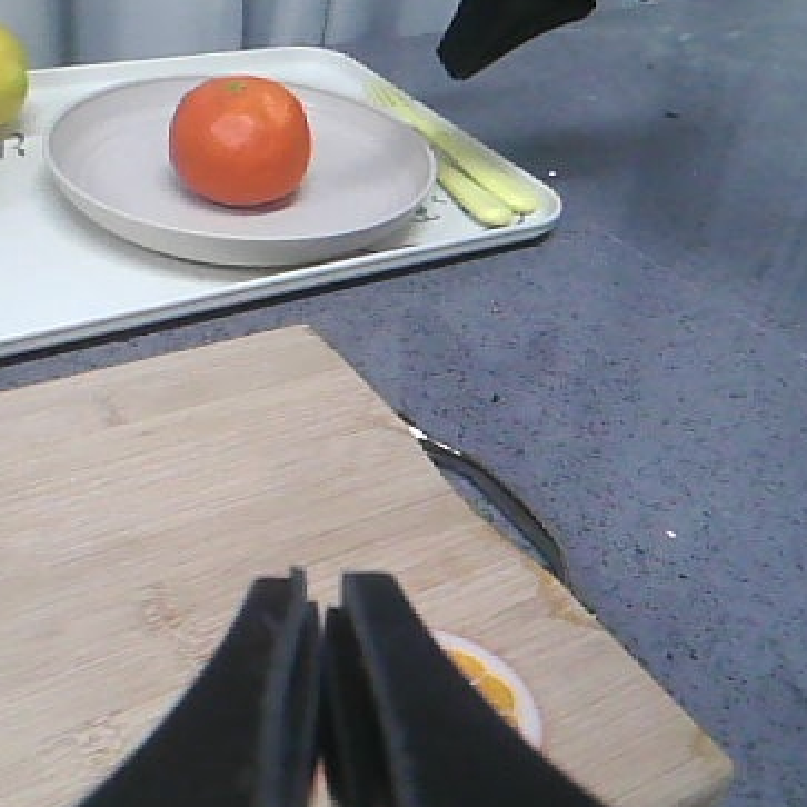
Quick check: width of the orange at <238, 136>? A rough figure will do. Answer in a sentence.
It measures about 68 mm.
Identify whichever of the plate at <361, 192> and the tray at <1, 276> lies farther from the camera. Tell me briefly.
The plate.
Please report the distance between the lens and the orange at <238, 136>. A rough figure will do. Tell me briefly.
519 mm or so.
